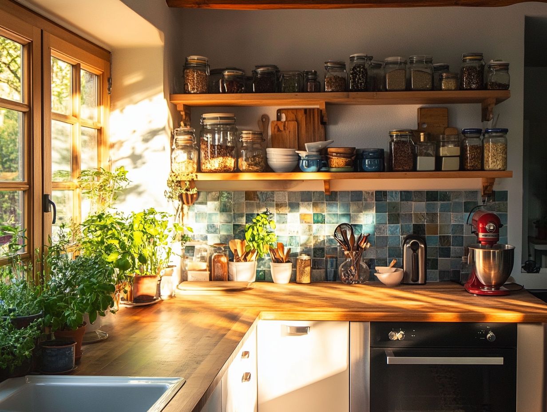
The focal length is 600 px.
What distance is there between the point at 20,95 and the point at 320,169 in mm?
1482

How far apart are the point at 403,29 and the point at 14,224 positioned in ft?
7.29

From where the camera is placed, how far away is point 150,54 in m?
3.04

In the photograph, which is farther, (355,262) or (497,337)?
(355,262)

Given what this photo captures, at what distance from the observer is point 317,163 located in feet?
10.1

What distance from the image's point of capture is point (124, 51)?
3.06 metres

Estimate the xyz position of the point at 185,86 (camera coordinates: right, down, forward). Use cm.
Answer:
(-46, -63, 314)

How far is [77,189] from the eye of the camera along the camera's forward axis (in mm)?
2785

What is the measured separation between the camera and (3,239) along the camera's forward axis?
214 centimetres

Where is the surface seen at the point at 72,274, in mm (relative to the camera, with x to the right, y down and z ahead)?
(-657, 222, 1961)

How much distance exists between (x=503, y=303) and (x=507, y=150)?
92 cm

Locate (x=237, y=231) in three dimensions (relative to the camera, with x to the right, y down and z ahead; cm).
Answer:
(-20, 14, 338)

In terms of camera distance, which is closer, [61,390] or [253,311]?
[61,390]

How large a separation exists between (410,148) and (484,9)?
2.97 ft

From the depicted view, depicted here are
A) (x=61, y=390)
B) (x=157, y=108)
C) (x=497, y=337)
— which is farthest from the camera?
(x=157, y=108)

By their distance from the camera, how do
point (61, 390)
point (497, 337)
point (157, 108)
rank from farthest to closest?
point (157, 108) → point (497, 337) → point (61, 390)

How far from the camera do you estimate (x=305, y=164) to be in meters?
3.08

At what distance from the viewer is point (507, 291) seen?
293 cm

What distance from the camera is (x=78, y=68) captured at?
275 centimetres

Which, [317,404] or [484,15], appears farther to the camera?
[484,15]

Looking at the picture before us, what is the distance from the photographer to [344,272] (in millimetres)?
3215

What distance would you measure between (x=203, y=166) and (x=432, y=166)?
3.86 ft

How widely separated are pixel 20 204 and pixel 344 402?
62.7 inches
